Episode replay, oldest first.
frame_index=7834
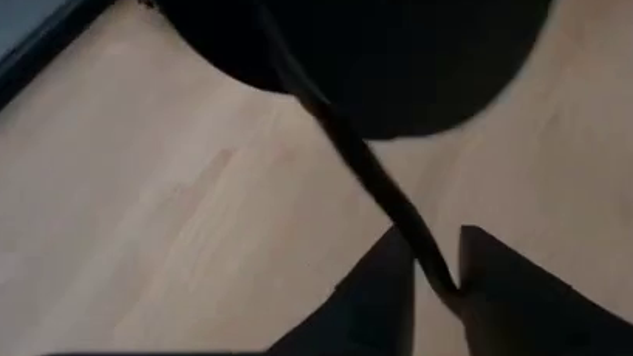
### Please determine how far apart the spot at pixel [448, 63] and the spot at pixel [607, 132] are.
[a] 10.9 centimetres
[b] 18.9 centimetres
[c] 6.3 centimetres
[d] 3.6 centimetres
b

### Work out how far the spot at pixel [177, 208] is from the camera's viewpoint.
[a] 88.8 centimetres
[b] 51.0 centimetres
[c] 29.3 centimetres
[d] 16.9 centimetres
c

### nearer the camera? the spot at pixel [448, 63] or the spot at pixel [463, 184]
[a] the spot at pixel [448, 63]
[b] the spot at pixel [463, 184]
a

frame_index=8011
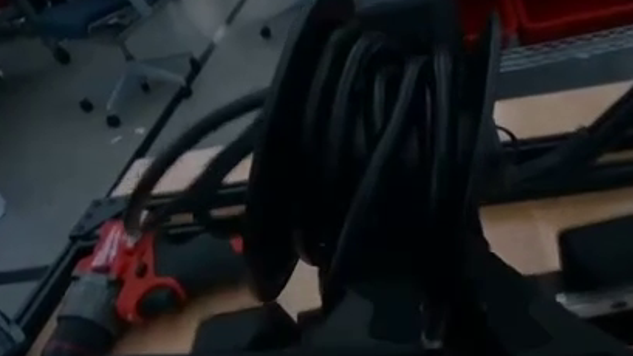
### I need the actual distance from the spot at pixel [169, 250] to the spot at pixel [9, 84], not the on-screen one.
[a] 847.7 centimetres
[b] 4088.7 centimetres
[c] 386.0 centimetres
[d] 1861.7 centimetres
c

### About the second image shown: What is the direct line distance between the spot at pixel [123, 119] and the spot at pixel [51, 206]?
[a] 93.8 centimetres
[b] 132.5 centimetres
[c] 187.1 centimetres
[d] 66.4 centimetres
d

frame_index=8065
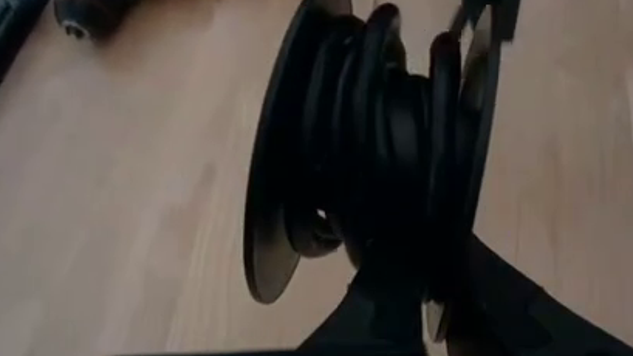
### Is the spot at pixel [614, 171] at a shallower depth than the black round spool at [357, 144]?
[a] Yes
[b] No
b

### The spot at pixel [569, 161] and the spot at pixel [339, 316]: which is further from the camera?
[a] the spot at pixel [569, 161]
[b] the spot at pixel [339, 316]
a

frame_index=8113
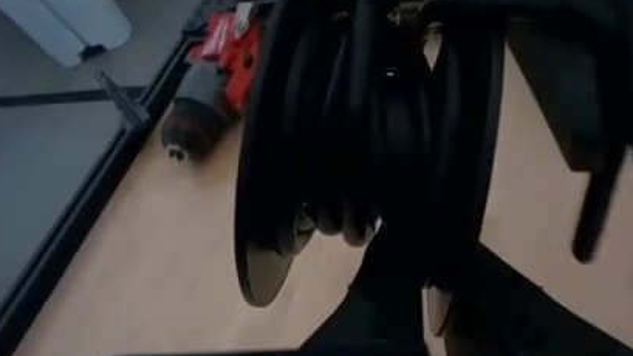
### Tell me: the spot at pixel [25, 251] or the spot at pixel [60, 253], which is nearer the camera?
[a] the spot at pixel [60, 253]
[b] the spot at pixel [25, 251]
a

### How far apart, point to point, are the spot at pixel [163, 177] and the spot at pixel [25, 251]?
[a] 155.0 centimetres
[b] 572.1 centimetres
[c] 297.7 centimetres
a

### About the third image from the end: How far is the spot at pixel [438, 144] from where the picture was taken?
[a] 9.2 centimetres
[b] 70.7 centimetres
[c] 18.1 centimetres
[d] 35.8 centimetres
a

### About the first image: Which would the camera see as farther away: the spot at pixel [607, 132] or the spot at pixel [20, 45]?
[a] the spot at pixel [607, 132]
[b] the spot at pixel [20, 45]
b

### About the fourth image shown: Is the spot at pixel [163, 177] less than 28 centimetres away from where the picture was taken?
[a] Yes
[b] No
b

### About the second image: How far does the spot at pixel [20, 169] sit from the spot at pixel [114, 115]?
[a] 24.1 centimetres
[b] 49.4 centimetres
b

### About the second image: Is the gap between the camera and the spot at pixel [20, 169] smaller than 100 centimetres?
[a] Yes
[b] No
b

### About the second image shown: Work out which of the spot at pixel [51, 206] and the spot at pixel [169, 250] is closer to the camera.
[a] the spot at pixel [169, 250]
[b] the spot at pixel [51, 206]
a

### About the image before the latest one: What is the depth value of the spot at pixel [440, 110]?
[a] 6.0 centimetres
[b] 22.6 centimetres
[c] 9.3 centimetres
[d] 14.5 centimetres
c

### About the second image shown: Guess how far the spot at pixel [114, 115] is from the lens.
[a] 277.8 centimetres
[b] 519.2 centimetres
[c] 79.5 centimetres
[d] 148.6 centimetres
a

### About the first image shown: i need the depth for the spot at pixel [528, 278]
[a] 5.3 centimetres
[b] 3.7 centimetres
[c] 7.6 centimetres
c

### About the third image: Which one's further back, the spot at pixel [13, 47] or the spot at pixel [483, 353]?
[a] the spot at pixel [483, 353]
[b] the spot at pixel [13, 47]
b

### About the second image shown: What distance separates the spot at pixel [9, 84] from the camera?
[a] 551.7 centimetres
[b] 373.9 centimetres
b

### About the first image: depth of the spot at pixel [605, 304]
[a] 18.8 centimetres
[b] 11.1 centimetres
a

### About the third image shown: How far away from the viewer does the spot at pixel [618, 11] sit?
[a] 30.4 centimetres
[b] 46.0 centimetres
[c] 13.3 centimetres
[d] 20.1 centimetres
a

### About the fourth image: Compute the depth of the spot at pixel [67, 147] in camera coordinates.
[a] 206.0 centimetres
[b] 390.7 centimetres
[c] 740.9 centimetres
a

